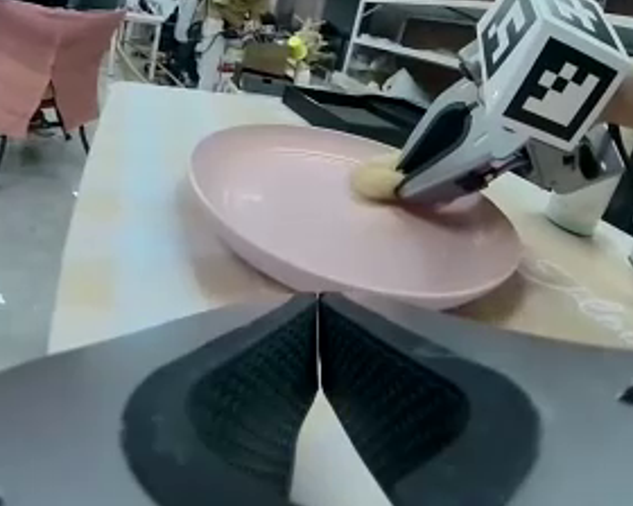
> How far from the spot at pixel (491, 68) is the sponge seen at (380, 181) in centimetres? Digits only.
13.7
> Is it the case that the spot at pixel (10, 177) lies farther from the camera than the sponge seen at (380, 181)? True or false?
true
> is the camera less than 100 centimeters away from the spot at pixel (451, 19)
True or false?
false
